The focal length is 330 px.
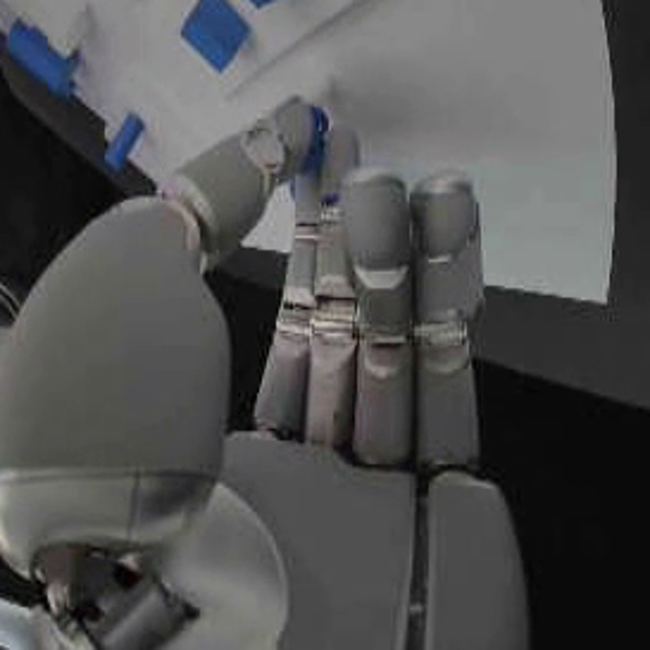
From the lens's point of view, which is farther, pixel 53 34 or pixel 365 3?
pixel 53 34

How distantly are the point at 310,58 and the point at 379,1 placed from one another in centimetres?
4.0

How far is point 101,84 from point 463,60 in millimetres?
268

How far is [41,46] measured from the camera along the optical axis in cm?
13.9

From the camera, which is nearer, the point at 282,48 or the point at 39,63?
the point at 282,48

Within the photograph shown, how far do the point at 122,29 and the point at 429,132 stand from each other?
174 mm

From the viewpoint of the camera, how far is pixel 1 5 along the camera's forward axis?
0.124 metres

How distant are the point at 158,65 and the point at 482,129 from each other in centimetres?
17.2

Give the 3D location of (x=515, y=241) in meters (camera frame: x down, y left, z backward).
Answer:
(-0.028, -0.094, -0.145)

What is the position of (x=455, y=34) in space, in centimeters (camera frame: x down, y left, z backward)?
(-6.7, -4.5, -8.0)

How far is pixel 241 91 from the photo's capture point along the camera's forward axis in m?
0.143

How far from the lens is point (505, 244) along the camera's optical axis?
0.493 feet

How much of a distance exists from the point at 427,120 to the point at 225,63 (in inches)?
3.15

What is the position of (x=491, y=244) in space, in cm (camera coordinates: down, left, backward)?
(-2.9, -8.7, -15.6)

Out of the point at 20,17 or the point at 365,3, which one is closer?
the point at 365,3

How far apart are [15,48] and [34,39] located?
20 millimetres

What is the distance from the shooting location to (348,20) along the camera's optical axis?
0.091m

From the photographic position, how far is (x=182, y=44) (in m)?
0.120

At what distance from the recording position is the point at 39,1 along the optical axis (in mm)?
103

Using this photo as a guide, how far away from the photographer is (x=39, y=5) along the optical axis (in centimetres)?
10.7

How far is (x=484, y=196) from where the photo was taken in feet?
0.437
